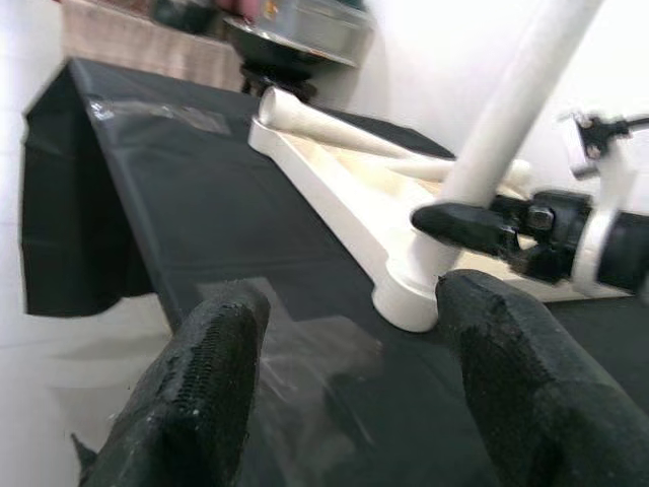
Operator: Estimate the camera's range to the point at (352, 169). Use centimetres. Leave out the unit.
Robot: 55
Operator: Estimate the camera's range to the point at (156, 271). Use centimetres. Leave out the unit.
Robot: 29
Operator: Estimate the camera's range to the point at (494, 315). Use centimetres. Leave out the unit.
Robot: 8
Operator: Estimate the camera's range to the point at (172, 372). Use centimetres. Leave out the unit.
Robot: 7
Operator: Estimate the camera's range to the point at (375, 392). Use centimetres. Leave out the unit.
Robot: 25
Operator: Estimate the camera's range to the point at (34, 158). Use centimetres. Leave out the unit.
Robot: 70
